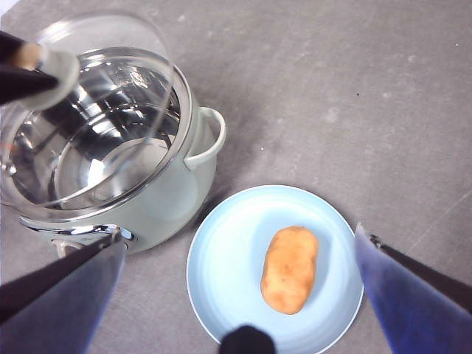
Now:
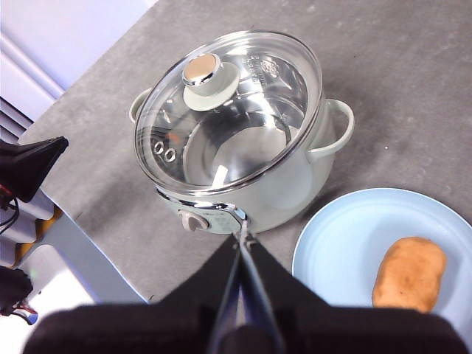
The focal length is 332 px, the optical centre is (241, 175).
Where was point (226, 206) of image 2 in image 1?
[106, 227]
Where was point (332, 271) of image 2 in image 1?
[226, 272]
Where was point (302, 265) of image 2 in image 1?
[196, 272]
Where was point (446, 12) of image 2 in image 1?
[300, 23]
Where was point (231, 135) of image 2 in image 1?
[110, 150]
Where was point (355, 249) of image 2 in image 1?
[244, 247]
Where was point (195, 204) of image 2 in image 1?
[72, 231]
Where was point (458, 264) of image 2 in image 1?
[329, 244]
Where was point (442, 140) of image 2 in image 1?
[307, 137]
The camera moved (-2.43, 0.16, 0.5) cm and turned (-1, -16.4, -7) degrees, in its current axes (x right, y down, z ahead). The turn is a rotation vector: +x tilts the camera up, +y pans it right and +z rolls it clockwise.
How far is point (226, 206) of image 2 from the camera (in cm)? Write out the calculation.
In image 1: (106, 227)
Lens distortion: small
Without the rotation = (106, 227) rotated by (1, 16.4, 7) degrees = (203, 208)
Shift in x = 203 - 226 = -23 px
Pixels from centre = 203 - 241 = -38 px
Depth = (focal length * move right - pixels from centre * move ahead) / shift = (332 * (-2.43) - (-38) * 0.5) / (-23) = (-806.76 - (-19)) / (-23) = -787.76 / (-23) = 34.3 cm
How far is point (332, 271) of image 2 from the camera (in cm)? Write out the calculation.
In image 1: (226, 272)
Lens distortion: small
Without the rotation = (226, 272) rotated by (1, 16.4, 7) degrees = (310, 271)
Shift in x = 310 - 332 = -22 px
Pixels from centre = 310 - 241 = 69 px
Depth = (focal length * move right - pixels from centre * move ahead) / shift = (332 * (-2.43) - 69 * 0.5) / (-22) = (-806.76 - 34.5) / (-22) = -841.26 / (-22) = 38.2 cm
